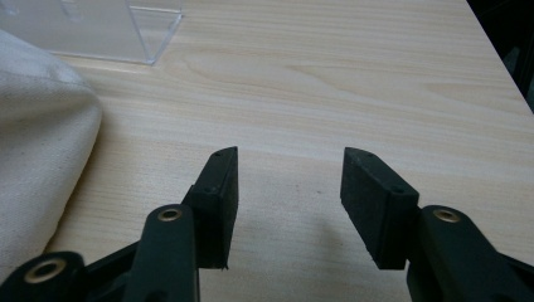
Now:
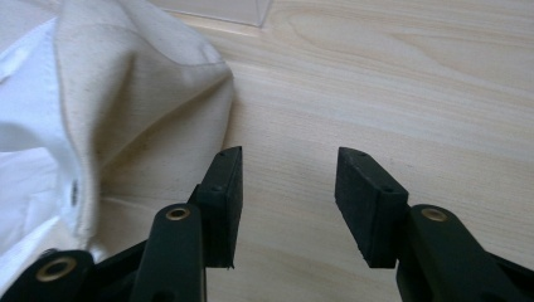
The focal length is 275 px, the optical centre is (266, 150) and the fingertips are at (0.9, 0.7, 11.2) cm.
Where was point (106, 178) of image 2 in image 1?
out of view
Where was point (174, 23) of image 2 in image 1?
[29, 48]
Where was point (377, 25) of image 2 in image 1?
[273, 60]
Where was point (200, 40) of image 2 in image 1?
[57, 63]
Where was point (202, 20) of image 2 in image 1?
[87, 61]
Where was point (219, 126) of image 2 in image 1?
[71, 159]
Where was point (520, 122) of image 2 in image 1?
[424, 136]
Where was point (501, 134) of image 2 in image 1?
[409, 148]
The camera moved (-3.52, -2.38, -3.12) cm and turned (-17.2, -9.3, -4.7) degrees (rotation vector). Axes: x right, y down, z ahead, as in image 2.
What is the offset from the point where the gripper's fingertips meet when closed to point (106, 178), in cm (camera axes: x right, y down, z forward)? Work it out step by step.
Same point in image 1: out of view, so can't triangulate
Depth ~ 11.4 cm
Right of the camera = (x - centre x) * depth / focal length = (106 - 266) * 11.4 / 275 = -6.6 cm
Down from the camera = (y - centre y) * depth / focal length = (178 - 150) * 11.4 / 275 = 1.2 cm
Offset = (right, down, depth) - fingertips = (-6.6, 1.2, 11.4) - (0.9, 0.7, 11.2) = (-7.5, 0.5, 0.2) cm
Is that point where the fingertips would close? no
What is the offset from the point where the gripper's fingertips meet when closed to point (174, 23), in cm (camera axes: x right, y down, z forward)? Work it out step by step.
Same point in image 1: (29, 48)
Lens distortion: small
With the camera's turn undone = (29, 48) rotated by (17.2, 9.3, 4.7) degrees = (78, -60)
Shift in x = 78 - 174 = -96 px
Pixels from centre = 78 - 266 = -188 px
Depth = (focal length * move right - pixels from centre * move ahead) / shift = (275 * (-3.52) - (-188) * (-3.12)) / (-96) = (-968 - 586.56) / (-96) = -1554.56 / (-96) = 16.2 cm
Right of the camera = (x - centre x) * depth / focal length = (174 - 266) * 16.2 / 275 = -5.4 cm
Down from the camera = (y - centre y) * depth / focal length = (23 - 150) * 16.2 / 275 = -7.5 cm
Offset = (right, down, depth) - fingertips = (-5.4, -7.5, 16.2) - (0.9, 0.7, 11.2) = (-6.3, -8.2, 5.0) cm
Is that point where the fingertips would close? no
